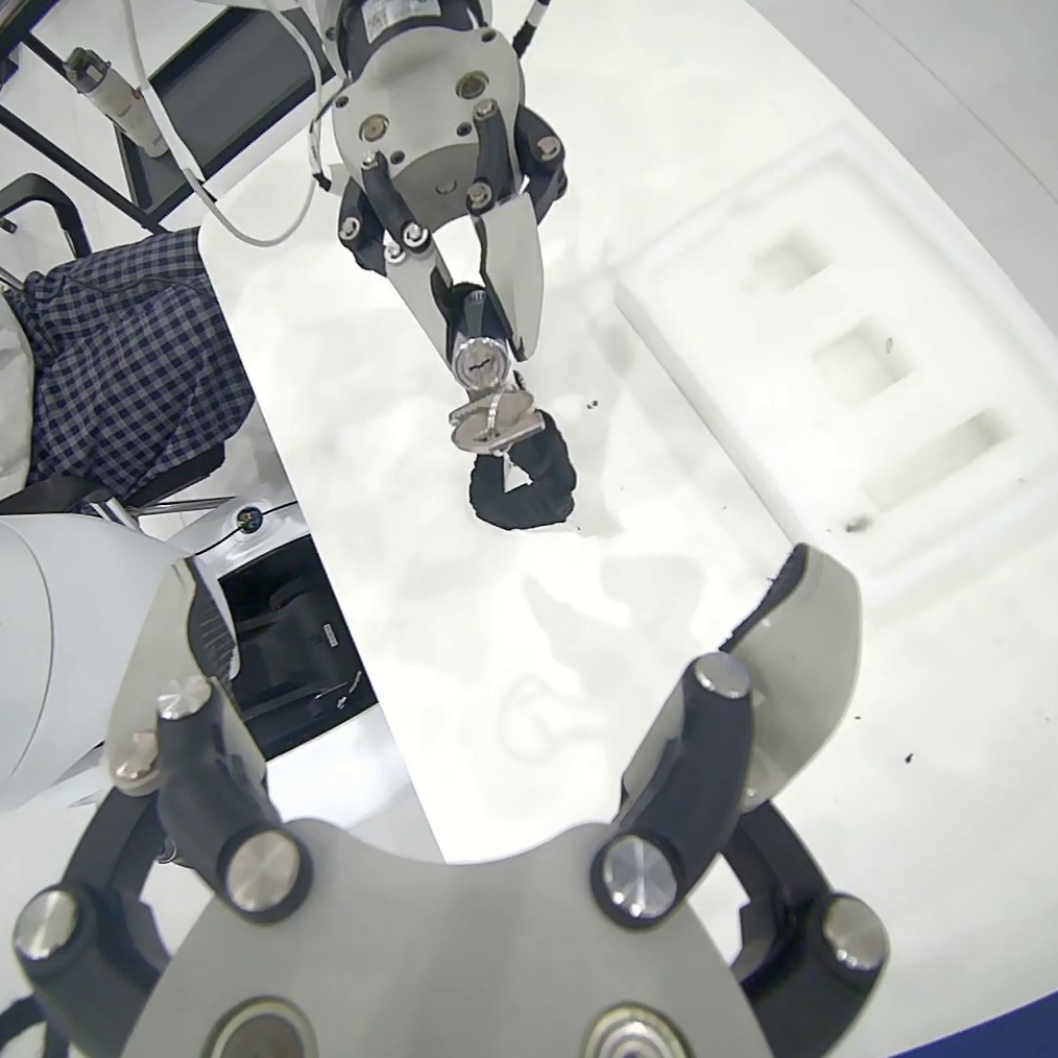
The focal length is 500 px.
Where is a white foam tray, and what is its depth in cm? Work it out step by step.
Position in the image: (864, 361)
Endpoints: (735, 188), (1004, 547)
Apparent size = √((1004 − 735)² + (547 − 188)²) = 449 px
True size ≈ 33.4 cm
Depth = focal length × true size ÷ apparent size = 500 × 33.4 ÷ 449 = 37.2 cm
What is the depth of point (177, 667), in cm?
9.2
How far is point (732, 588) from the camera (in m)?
0.381
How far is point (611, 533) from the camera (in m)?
0.413
